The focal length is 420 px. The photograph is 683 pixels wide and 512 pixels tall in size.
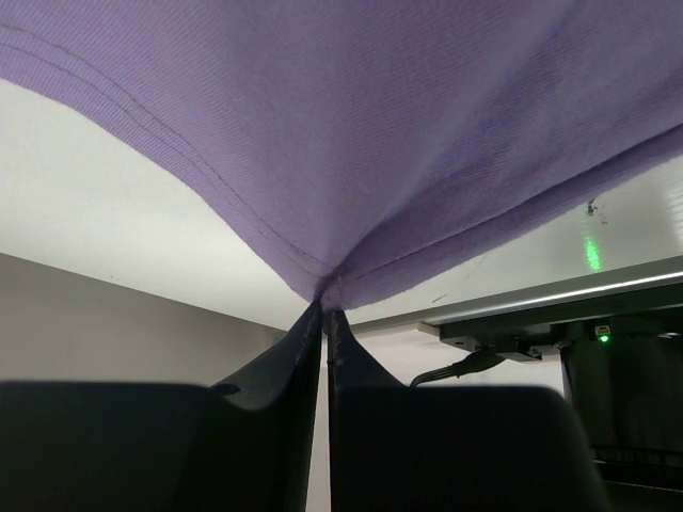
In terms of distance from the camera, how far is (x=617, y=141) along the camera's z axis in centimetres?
9.5

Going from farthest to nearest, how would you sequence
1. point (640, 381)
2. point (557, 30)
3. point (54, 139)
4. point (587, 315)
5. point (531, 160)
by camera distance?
1. point (587, 315)
2. point (640, 381)
3. point (54, 139)
4. point (531, 160)
5. point (557, 30)

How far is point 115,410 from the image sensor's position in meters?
0.03

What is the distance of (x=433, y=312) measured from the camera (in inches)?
10.07

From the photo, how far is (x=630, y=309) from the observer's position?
0.19 m

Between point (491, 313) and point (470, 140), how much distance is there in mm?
172

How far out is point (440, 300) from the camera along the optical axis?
238mm

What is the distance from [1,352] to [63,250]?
0.12 metres

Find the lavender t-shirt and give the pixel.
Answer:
(374,128)

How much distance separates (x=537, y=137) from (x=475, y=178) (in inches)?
0.70

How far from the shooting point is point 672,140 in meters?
0.09

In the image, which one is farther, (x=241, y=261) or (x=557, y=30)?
(x=241, y=261)

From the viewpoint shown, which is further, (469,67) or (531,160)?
(531,160)

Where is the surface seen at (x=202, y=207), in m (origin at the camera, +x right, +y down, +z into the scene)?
(-0.055, -0.021, 0.165)

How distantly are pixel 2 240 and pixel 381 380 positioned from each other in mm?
243

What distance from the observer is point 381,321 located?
28.8 cm

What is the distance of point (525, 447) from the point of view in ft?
0.10

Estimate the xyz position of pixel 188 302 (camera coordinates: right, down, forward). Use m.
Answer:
(-0.110, 0.030, 0.299)
